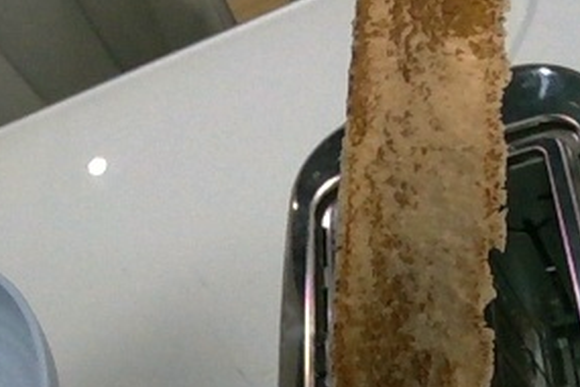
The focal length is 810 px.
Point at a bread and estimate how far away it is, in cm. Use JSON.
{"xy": [420, 192], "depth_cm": 8.8}
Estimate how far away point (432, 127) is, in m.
0.091
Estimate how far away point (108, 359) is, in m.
0.643
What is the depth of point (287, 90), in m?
0.724
